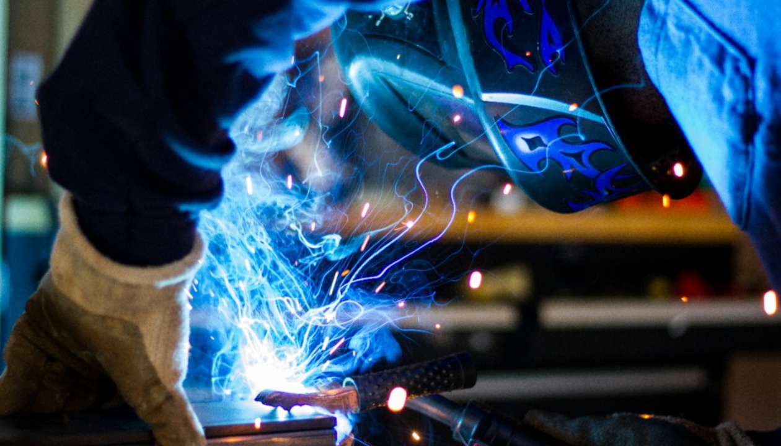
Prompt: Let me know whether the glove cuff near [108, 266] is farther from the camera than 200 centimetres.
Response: No.

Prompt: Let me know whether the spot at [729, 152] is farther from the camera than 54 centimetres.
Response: Yes.

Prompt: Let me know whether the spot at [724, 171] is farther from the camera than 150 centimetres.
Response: No.

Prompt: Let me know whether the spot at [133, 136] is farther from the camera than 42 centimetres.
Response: Yes.

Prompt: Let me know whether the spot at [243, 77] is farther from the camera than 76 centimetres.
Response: Yes.

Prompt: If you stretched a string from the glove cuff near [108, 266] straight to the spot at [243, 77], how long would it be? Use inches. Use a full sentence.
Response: The distance of the glove cuff near [108, 266] from the spot at [243, 77] is about 8.3 inches.

